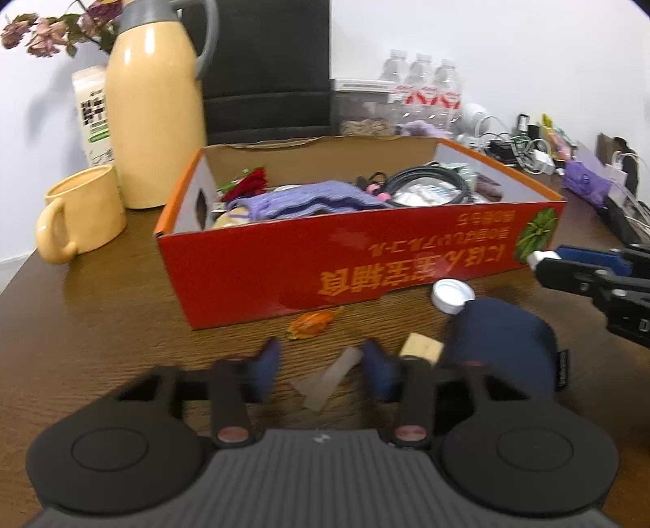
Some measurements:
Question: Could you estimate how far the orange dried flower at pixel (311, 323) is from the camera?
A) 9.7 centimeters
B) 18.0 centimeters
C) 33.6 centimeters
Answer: B

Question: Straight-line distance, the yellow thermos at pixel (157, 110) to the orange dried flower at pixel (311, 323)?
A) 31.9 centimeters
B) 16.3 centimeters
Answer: A

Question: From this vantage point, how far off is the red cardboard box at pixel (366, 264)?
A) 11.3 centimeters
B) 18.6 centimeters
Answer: B

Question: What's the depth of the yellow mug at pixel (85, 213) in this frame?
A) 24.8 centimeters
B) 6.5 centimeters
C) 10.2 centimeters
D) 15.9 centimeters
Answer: A

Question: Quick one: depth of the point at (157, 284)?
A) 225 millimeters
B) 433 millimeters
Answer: A

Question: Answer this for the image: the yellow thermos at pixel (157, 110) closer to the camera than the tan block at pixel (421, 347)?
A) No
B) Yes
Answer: A

